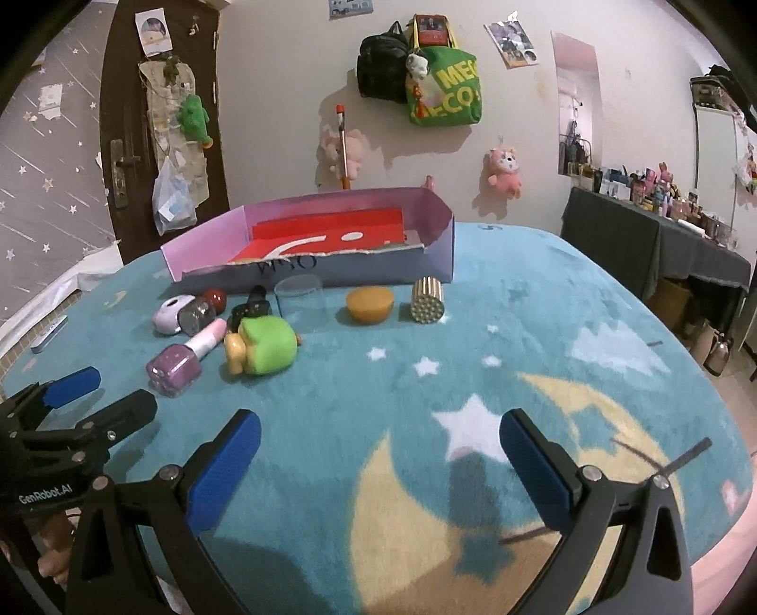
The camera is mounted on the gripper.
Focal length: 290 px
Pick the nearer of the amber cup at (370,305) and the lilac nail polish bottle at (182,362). The lilac nail polish bottle, I think.
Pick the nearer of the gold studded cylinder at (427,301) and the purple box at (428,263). The gold studded cylinder, I think.
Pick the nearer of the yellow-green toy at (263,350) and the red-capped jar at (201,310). The yellow-green toy, I think.
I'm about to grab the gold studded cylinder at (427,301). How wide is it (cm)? Approximately 2.3 centimeters.
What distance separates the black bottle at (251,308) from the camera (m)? About 0.211 meters from the camera.
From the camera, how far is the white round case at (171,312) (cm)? Roughly 21.6 centimeters from the viewpoint.
